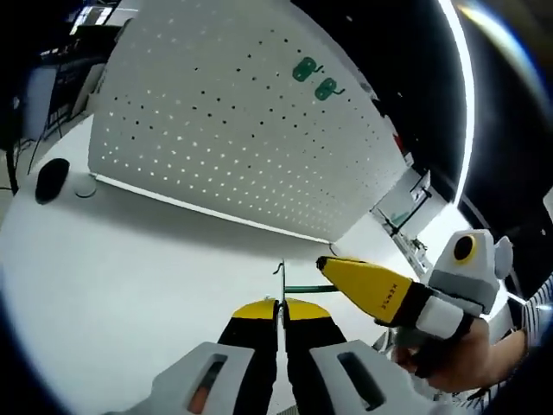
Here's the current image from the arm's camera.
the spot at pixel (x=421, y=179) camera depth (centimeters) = 150.6
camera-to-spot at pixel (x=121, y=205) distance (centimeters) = 22.4
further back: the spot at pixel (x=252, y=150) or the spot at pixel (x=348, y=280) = spot at pixel (x=252, y=150)
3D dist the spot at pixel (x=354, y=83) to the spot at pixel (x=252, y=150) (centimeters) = 22.1
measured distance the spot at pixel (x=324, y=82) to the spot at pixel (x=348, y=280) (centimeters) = 28.7
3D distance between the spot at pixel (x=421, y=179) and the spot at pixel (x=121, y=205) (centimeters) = 224.4
